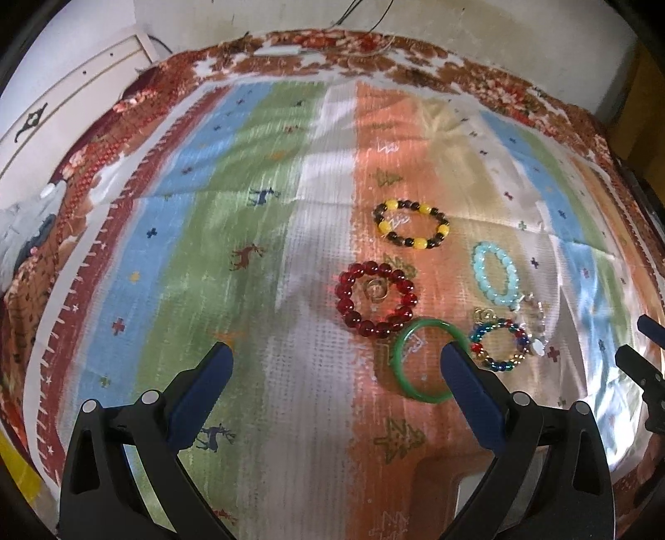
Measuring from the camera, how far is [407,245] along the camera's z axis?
0.818ft

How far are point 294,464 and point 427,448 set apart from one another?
0.336 feet

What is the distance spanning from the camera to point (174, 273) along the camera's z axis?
216 mm

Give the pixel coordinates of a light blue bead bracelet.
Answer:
[495,275]

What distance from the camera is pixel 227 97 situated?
1.356ft

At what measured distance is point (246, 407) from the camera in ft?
0.532

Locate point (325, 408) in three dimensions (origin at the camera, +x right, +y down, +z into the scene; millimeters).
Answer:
(-8, 98, 169)

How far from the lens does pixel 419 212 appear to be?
0.903 ft

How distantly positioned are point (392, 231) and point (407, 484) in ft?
0.768

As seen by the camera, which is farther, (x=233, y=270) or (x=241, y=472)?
(x=233, y=270)

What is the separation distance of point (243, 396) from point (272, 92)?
535mm

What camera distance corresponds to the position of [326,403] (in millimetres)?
171

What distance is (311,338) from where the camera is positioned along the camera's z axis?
0.643ft

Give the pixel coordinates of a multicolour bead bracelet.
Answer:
(501, 344)

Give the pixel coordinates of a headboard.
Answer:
(62, 108)

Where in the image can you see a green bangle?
(425, 364)

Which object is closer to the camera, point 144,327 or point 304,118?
point 144,327

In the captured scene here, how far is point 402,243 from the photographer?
0.248 metres

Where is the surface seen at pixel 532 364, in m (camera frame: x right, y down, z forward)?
(0.199, 0.092, 0.192)

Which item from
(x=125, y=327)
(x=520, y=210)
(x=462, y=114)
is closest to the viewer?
(x=125, y=327)

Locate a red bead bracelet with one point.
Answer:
(376, 298)

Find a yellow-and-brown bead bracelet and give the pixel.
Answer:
(411, 224)
